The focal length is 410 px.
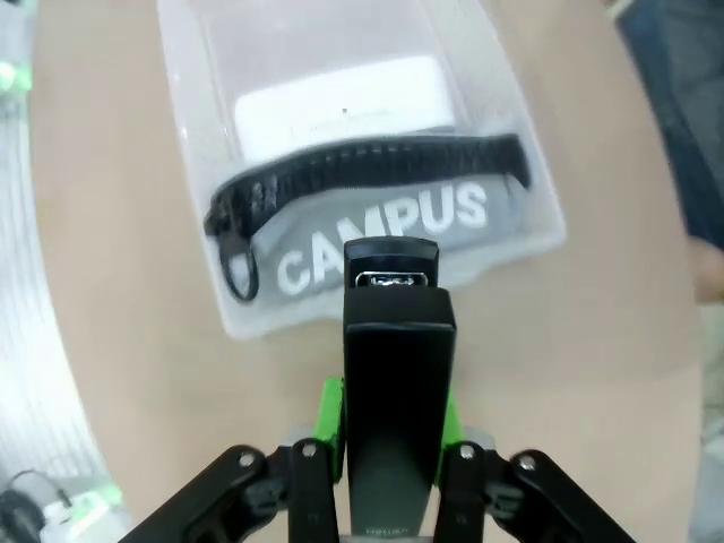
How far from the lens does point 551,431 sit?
30.6 centimetres

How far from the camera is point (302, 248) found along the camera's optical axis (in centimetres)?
24.5

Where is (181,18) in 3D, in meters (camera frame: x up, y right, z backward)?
(0.241, -0.167, -0.296)

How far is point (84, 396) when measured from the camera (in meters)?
0.310

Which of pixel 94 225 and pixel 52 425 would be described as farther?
pixel 52 425

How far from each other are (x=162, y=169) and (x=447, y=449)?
0.994ft

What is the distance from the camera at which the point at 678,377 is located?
11.95 inches

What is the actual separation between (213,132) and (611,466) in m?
0.460

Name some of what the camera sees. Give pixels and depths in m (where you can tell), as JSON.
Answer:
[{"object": "grey pouch", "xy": [385, 226]}, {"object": "small white box", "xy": [341, 108], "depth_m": 0.225}]

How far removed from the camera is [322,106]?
0.738 feet

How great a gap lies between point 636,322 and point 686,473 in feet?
0.671

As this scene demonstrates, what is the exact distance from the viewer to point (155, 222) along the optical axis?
30.3 cm

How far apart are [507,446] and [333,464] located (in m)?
0.247

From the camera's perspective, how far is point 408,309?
107 millimetres

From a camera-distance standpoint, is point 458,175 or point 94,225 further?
point 94,225

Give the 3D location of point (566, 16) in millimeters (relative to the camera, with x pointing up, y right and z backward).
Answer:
(247, 190, -293)

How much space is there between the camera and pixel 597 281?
302 millimetres

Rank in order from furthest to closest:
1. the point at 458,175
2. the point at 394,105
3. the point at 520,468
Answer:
1. the point at 394,105
2. the point at 458,175
3. the point at 520,468
